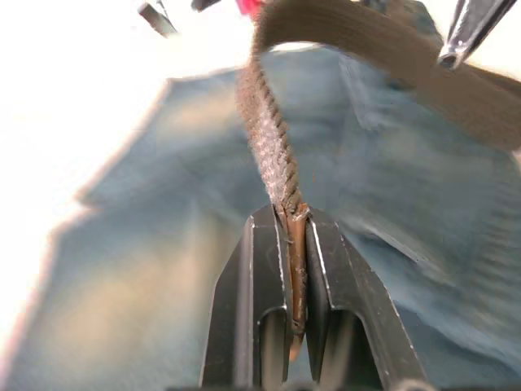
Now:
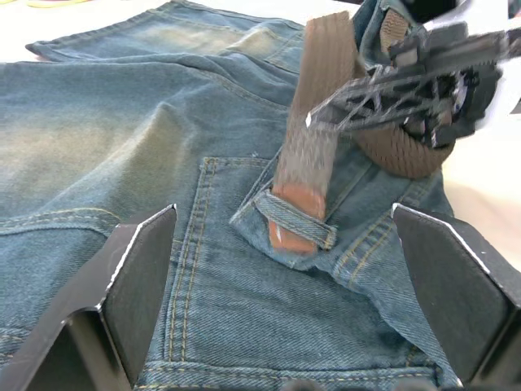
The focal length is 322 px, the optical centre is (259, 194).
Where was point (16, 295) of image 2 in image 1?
out of view
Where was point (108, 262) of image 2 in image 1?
on the gripper
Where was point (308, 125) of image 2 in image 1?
moved
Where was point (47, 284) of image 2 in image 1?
out of view
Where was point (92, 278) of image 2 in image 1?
on the gripper
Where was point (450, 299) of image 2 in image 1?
on the gripper
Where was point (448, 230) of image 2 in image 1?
on the gripper
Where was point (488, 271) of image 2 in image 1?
on the gripper
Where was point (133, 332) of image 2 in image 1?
on the gripper
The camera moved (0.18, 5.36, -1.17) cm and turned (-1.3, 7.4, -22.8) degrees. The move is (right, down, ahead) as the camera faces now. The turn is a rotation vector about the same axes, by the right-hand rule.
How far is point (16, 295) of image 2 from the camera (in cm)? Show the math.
In image 1: out of view, so can't triangulate
Depth ≈ 14.5 cm
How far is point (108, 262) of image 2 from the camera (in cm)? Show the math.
In image 1: it moves with the camera, so can't triangulate
Depth ≈ 6.8 cm
